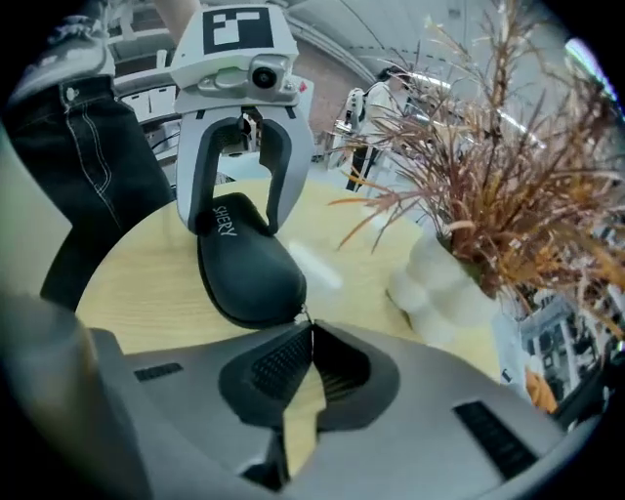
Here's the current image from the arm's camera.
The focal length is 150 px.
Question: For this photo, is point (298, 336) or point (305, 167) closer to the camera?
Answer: point (298, 336)

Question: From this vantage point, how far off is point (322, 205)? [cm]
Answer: 26.4

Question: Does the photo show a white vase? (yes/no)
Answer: yes

